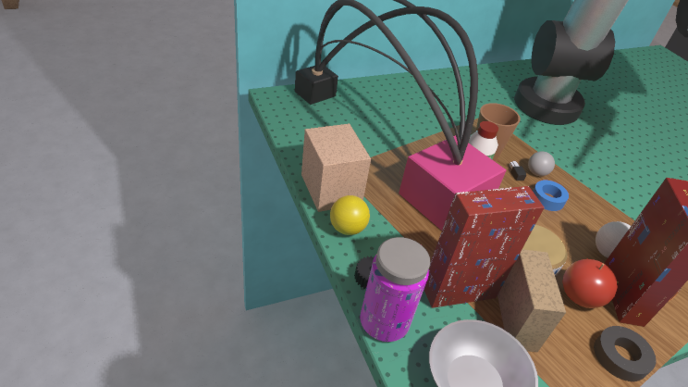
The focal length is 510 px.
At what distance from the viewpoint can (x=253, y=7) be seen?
92.4 cm

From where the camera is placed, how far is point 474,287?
650 millimetres

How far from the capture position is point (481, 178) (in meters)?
0.741

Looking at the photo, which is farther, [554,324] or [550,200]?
[550,200]

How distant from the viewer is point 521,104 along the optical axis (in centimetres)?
103.7

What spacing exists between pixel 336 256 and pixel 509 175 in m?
0.365

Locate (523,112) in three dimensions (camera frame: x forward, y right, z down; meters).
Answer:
(1.036, 0.364, -0.164)

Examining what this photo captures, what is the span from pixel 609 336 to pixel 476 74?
377mm

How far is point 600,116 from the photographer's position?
1065 mm

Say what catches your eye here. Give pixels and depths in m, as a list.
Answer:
- ball [541,163]: 0.861 m
- box [531,300]: 0.579 m
- jar [394,288]: 0.542 m

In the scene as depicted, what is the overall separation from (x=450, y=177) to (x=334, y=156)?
0.171 meters

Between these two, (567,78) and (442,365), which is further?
(567,78)

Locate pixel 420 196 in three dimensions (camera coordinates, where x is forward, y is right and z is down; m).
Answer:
(0.774, 0.116, 0.005)

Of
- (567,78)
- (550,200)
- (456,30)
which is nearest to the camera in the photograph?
(456,30)

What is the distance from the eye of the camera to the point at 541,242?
0.722 m

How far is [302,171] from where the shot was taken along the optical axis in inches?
31.90

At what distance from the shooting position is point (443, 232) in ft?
1.992

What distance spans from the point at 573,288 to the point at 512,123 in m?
0.318
